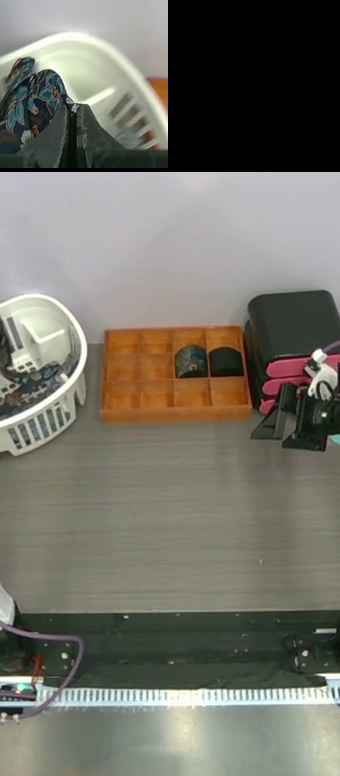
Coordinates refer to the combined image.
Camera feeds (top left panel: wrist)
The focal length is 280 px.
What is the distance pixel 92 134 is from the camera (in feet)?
0.32

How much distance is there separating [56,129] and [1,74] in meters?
0.31

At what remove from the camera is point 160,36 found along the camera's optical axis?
1.390ft

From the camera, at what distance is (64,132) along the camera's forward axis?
0.10 metres

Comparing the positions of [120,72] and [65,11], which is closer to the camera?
[65,11]

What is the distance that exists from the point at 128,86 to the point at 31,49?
0.15 meters

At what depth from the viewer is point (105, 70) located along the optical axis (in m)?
0.43

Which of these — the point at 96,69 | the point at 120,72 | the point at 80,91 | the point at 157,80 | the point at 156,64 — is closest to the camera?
the point at 120,72

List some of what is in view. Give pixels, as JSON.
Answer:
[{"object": "dark navy tie", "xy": [30, 106]}]

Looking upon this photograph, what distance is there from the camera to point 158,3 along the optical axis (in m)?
0.35

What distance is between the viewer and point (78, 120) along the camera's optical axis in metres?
0.12

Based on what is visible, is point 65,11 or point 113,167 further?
point 65,11

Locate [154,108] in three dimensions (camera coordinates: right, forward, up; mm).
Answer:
(92, 370, -32)

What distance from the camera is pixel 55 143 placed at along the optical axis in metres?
0.09

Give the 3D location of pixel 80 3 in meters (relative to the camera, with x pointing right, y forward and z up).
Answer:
(-0.004, 0.358, 0.104)

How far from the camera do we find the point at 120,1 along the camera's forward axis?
35.2 cm

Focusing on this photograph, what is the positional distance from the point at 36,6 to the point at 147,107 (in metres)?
0.20

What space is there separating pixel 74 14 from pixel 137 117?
0.566 feet
